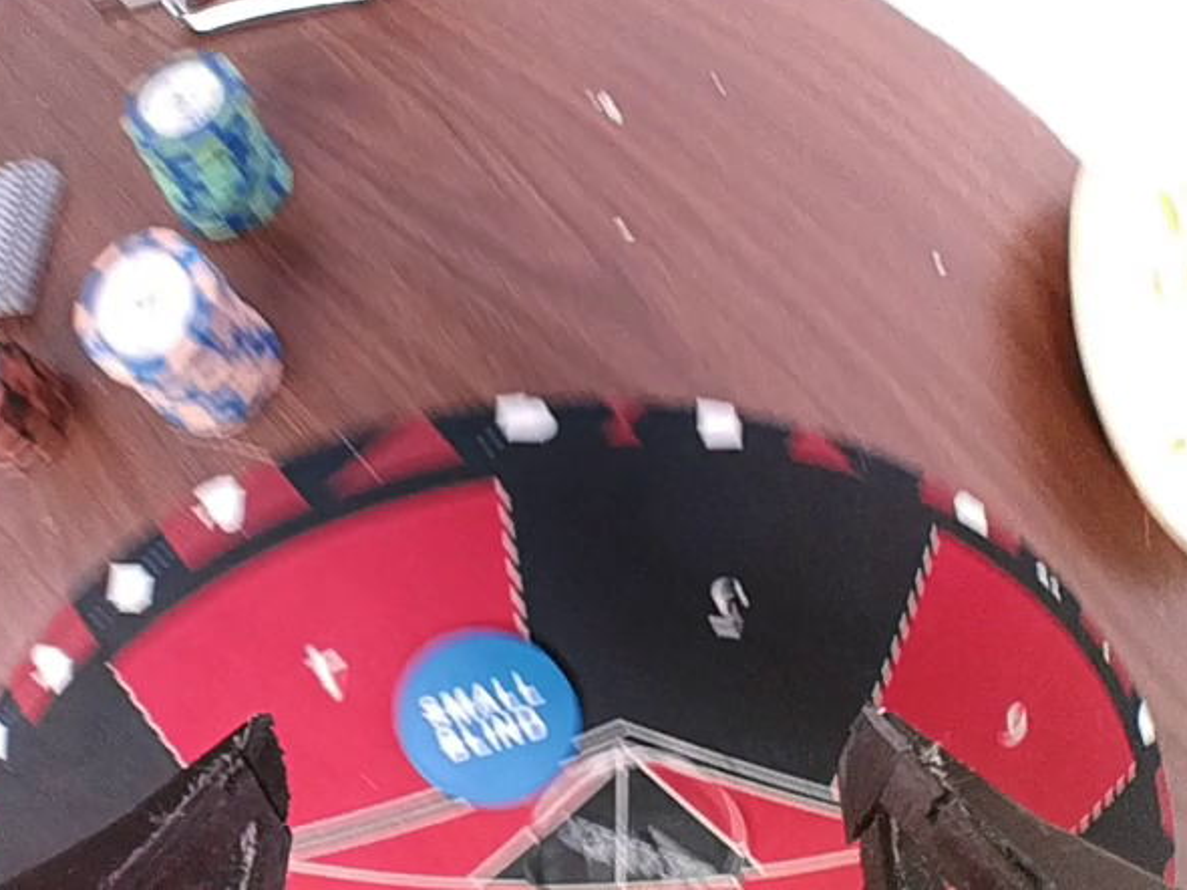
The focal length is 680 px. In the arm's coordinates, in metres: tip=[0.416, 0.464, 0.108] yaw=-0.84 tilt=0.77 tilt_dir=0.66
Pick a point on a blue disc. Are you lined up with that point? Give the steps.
Blue disc: at (485, 707)
Going straight down, the gripper lands at: (550, 711)
Offset right in the picture ≈ -0.018 m
Offset up in the picture ≈ 0.001 m
Picture right, in the arm's axes = (cos(yaw), sin(yaw)) = (cos(-0.84), sin(-0.84)) = (0.667, -0.745)
Picture up, in the arm's axes = (-sin(yaw), cos(yaw)) = (0.745, 0.667)
Move = offset right × picture right + offset up × picture up = -0.018 × (0.667, -0.745) + 0.001 × (0.745, 0.667) = (-0.011, 0.014) m
Target = tip + move = (0.416, 0.464) + (-0.011, 0.014) = (0.405, 0.478) m
Distance to move = √((-0.011)² + 0.014²) = 0.018 m
Lined up (within 0.02 m)? 0.018 < 0.02, so yes
